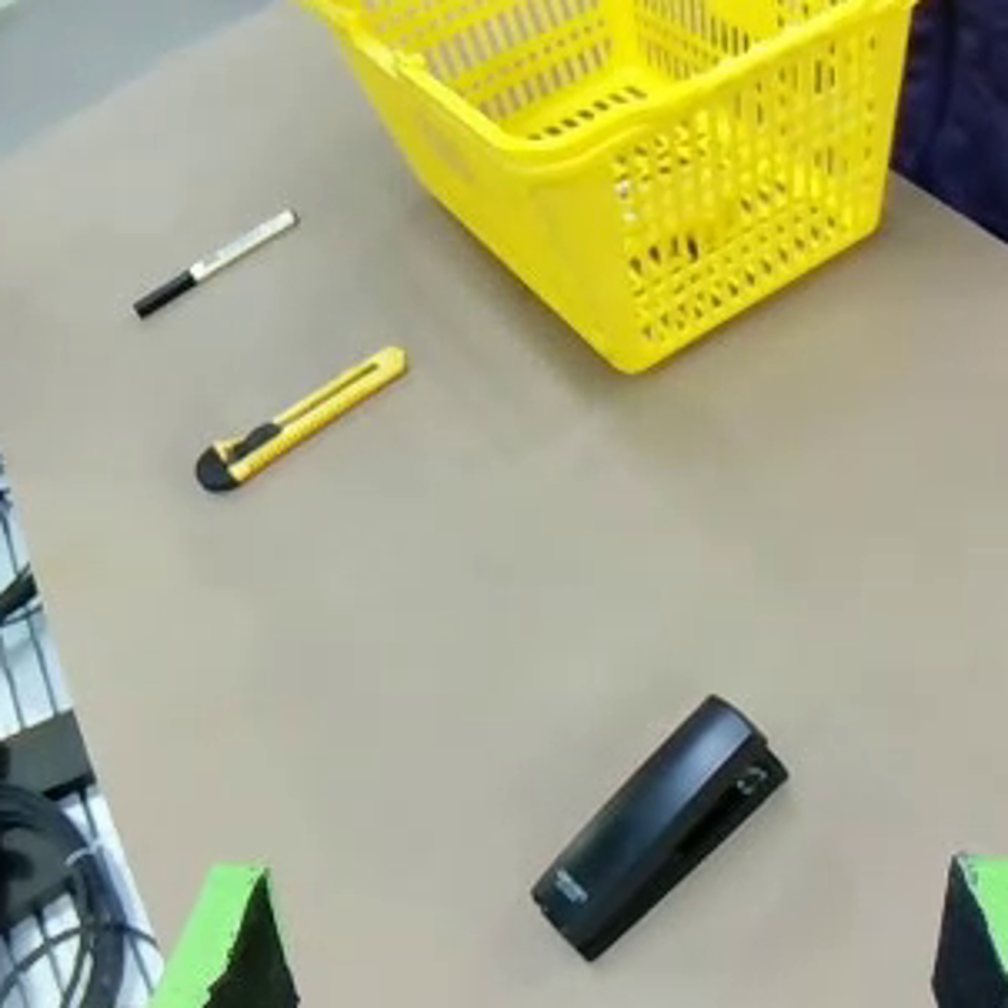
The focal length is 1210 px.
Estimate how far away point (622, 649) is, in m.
0.57
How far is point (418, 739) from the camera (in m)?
0.57
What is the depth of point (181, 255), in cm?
86.9
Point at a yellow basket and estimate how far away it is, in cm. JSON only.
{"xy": [629, 55], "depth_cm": 85.8}
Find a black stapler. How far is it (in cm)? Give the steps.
Location: (709, 779)
Opposite edges: (558, 927), (756, 728)
Apparent span = √((756 - 558)² + (927 - 728)²) = 281 px
Real span ≈ 11.3 cm
Depth = focal length × real span / apparent span = 1210 × 11.3 / 281 = 48.7 cm
